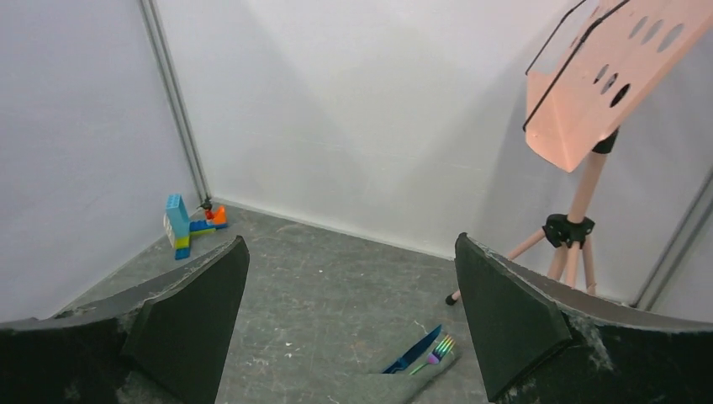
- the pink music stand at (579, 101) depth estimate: 13.6 in
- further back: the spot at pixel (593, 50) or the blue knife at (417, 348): The blue knife at (417, 348)
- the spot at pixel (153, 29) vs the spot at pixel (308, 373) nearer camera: The spot at pixel (308, 373)
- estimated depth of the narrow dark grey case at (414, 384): 24.1 in
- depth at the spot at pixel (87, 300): 31.8 in
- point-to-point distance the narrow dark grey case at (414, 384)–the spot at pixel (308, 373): 7.3 in
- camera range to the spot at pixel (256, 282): 32.8 in
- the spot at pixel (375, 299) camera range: 30.7 in
